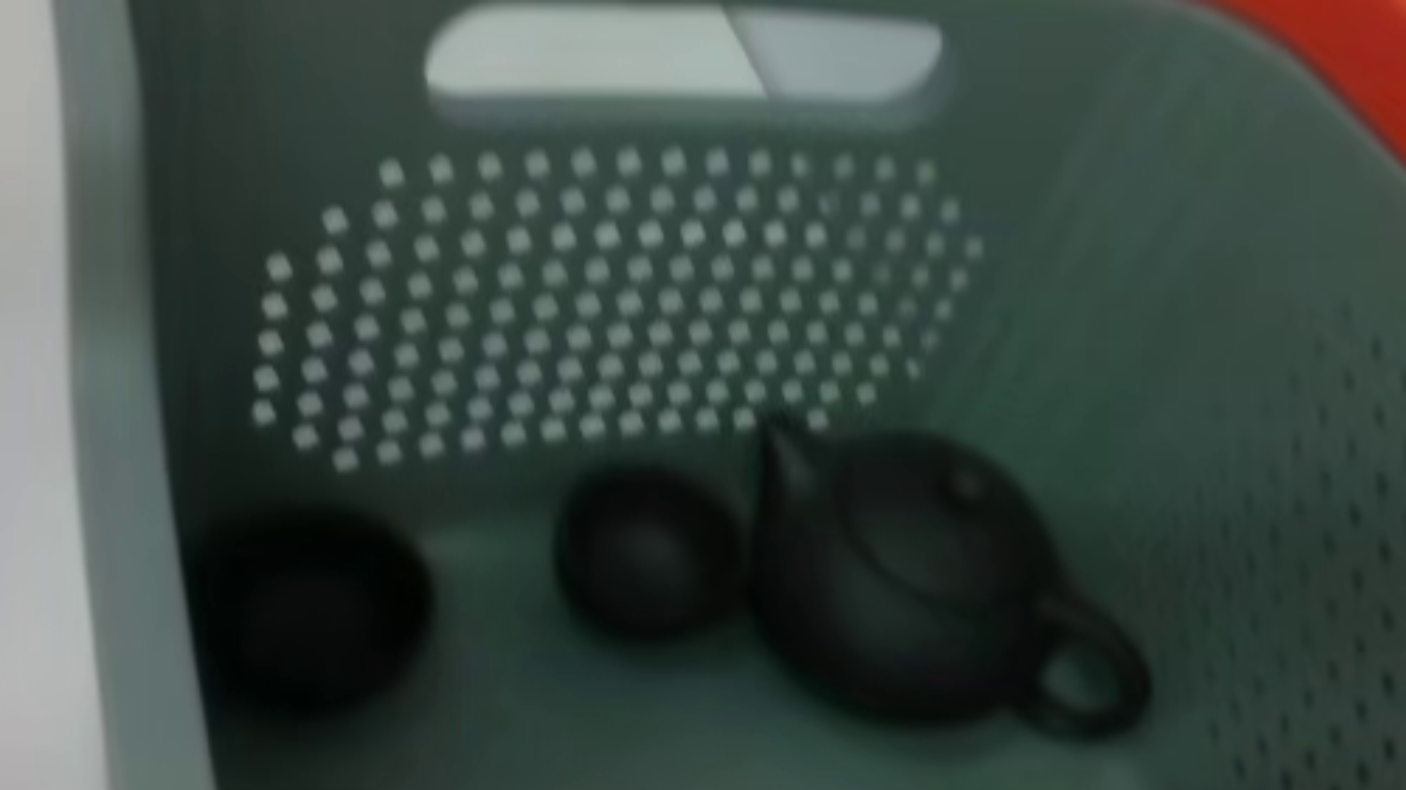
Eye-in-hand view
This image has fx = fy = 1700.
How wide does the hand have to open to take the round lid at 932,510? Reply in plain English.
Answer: 5.3 cm wide.
